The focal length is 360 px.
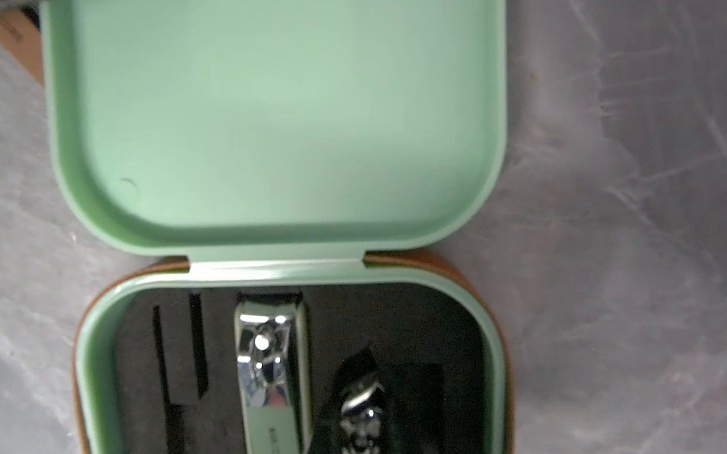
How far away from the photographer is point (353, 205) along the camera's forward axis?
0.092 meters

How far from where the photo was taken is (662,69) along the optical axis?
0.096m

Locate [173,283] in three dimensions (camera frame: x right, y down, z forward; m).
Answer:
(-0.046, 0.013, 0.084)

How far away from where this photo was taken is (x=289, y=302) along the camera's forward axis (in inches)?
3.47

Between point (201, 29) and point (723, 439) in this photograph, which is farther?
point (723, 439)

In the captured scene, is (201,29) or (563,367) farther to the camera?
(563,367)

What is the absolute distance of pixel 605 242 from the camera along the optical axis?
0.339 ft

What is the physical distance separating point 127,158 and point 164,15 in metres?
0.034

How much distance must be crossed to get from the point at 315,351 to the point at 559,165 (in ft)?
0.262

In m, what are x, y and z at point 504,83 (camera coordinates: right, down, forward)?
(0.034, -0.032, 0.088)

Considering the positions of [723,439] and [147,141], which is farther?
[723,439]

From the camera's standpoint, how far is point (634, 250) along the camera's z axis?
0.104 m

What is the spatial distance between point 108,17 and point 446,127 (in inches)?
3.45

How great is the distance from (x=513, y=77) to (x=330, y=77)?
0.156ft

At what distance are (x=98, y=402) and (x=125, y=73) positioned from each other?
0.080 metres

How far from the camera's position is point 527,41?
3.66 inches

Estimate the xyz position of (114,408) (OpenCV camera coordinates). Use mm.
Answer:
(-68, 46, 94)

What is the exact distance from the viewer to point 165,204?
0.298 feet

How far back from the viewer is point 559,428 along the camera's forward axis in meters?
0.113

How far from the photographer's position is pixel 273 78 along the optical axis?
86 millimetres

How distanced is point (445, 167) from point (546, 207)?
0.032m
